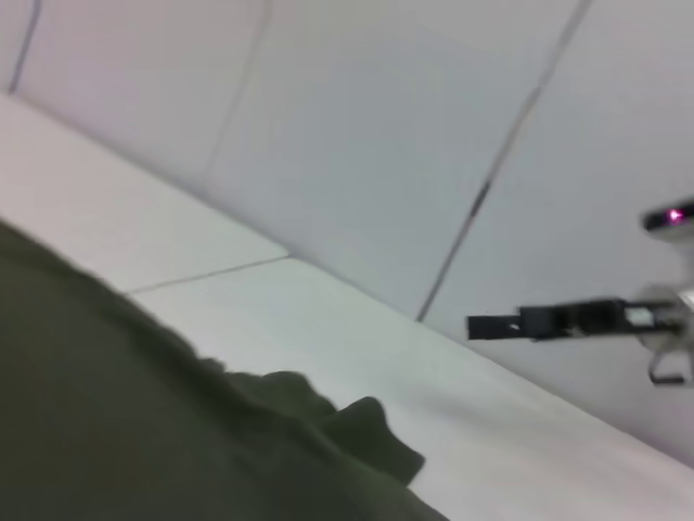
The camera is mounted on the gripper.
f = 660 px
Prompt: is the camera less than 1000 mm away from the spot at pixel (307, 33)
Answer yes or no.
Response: yes

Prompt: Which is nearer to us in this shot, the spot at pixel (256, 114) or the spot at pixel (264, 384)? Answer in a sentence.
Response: The spot at pixel (264, 384) is nearer the lens.

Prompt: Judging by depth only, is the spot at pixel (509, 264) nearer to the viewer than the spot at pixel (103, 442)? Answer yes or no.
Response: no

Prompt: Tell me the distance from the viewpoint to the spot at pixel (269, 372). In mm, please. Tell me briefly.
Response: Roughly 556 mm.

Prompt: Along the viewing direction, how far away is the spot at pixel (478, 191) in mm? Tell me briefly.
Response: 798 mm or so.

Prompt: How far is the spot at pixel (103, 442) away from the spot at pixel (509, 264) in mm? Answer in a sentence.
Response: That's roughly 543 mm.

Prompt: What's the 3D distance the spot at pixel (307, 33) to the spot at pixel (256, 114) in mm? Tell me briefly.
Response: Around 126 mm, point to point.

